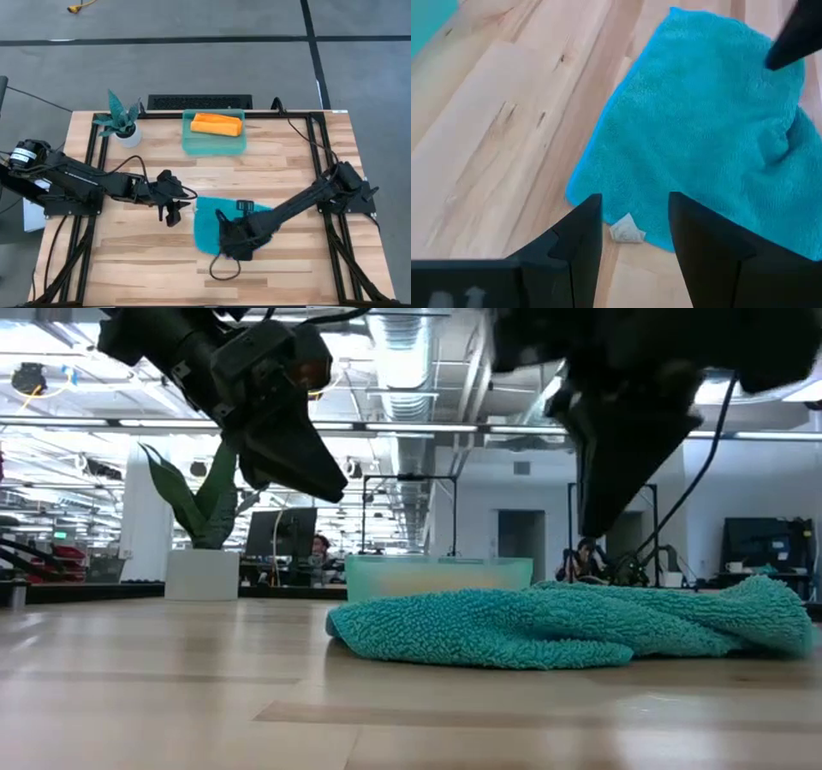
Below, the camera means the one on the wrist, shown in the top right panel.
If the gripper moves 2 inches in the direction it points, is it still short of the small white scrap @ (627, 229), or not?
Yes.
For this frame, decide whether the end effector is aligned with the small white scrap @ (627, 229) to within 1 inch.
No.
